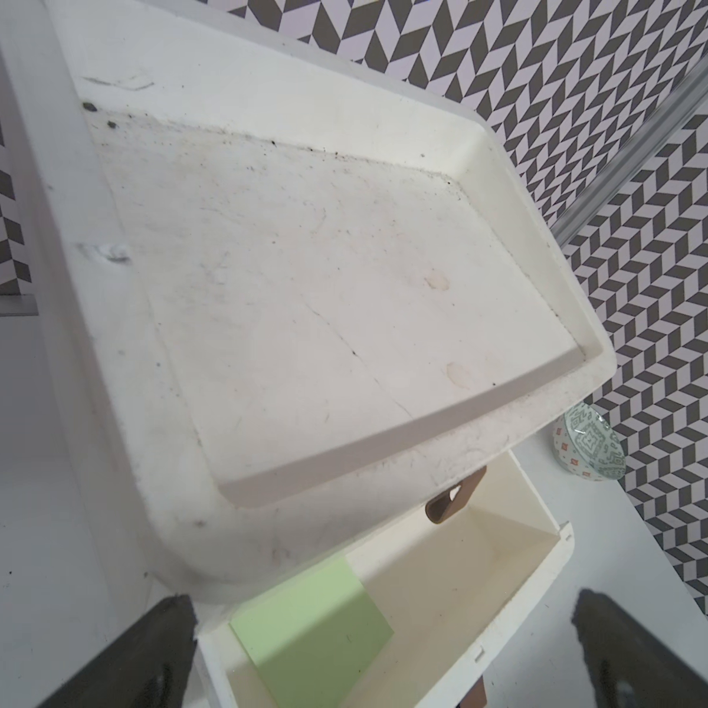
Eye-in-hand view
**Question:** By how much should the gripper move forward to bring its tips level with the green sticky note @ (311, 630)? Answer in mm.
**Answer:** 87 millimeters

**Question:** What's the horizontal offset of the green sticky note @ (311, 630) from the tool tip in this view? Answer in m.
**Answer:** left 0.035 meters

